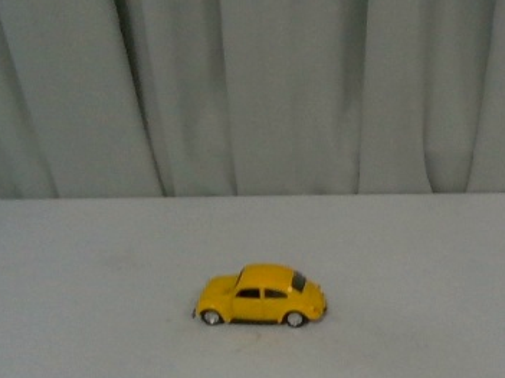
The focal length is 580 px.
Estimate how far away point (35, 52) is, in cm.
58.2
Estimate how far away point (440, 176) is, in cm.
68.1
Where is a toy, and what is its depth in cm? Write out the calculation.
Location: (262, 298)
Endpoints: (202, 292), (324, 296)
Size in pixels = √((324 − 202)² + (296 − 292)²) = 122 px
Real size ≈ 10.6 cm
Distance from the camera = focal length × real size / size in pixels = 580 × 10.6 / 122 = 50.4 cm
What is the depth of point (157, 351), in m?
0.50
